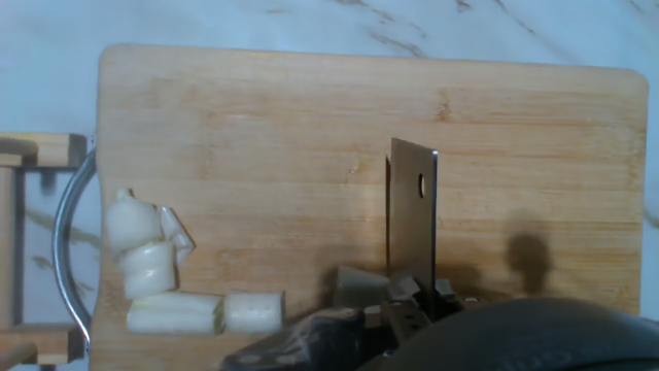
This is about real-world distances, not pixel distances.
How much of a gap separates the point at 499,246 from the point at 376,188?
0.085 metres

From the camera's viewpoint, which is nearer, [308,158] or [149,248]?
[149,248]

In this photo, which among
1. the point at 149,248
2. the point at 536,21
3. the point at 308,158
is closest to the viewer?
the point at 149,248

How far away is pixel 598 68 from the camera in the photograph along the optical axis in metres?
0.294

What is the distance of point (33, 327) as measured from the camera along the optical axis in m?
0.275

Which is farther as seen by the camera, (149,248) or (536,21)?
(536,21)

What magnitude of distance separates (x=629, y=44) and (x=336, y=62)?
20.2cm

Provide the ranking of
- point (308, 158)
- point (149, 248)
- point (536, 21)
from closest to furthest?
1. point (149, 248)
2. point (308, 158)
3. point (536, 21)

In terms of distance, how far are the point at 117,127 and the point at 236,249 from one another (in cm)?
9.9

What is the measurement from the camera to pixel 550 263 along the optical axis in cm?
29.2

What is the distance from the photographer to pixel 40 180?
0.285 meters

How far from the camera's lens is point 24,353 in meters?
0.255

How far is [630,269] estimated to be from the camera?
0.297m

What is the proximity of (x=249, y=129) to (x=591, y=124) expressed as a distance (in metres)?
0.212

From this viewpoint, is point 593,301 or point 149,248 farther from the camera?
point 593,301

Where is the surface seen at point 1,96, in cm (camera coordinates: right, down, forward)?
(-20.4, -5.6, 28.4)

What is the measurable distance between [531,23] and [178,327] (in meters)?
0.290

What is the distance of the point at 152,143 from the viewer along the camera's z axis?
0.896ft

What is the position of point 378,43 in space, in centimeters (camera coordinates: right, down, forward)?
(2.7, -9.4, 30.3)

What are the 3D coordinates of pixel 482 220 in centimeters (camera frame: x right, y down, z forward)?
(9.0, 1.9, 28.8)

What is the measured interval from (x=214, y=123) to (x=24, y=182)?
123 mm

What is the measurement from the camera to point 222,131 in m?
0.276

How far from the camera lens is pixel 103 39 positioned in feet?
0.950
